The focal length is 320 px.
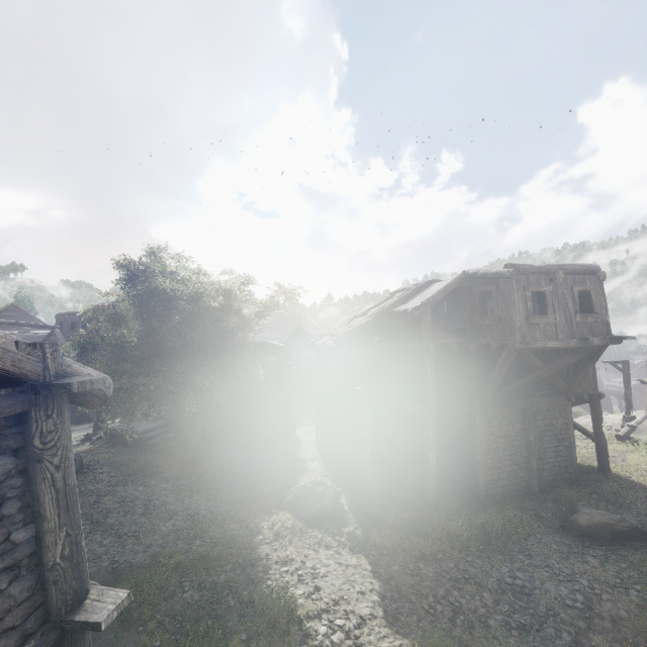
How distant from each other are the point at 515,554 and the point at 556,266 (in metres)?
10.3

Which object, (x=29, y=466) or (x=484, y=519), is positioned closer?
(x=29, y=466)

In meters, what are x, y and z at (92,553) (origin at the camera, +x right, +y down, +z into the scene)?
(-7.09, 7.06, 9.93)

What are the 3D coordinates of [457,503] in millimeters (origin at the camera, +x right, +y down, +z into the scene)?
(5564, 7496, 13438)

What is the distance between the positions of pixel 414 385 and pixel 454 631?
9.24m

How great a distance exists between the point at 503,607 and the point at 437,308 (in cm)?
1144

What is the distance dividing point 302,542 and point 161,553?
437 centimetres

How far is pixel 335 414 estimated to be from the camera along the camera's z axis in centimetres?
1700

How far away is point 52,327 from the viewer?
32438 millimetres

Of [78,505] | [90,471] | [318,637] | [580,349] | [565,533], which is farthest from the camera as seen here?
[90,471]

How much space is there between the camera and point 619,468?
16078mm

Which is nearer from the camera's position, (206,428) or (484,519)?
(484,519)

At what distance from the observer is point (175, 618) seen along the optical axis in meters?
7.77

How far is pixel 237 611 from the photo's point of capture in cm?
784

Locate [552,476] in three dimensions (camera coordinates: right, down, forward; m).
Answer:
(10.30, 6.89, 14.55)

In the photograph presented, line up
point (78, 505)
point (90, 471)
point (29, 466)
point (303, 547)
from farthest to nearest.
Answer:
point (90, 471) > point (303, 547) > point (78, 505) > point (29, 466)

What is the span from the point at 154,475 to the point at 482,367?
52.9ft

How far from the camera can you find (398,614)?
8.18 meters

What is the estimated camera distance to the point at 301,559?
985cm

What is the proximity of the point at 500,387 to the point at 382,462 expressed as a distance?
7366mm

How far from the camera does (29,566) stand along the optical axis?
151 inches

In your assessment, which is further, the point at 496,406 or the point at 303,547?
the point at 496,406

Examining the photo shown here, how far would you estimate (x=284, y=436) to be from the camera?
76.2 feet
